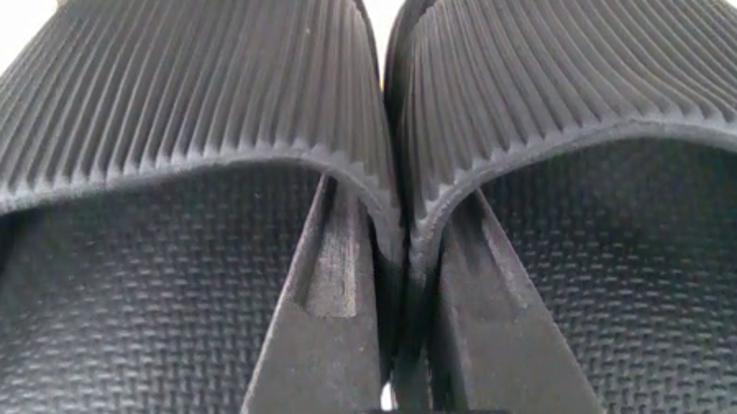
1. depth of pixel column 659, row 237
11.6 cm
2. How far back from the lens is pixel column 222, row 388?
10.0 cm
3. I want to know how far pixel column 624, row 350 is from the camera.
10.5 cm
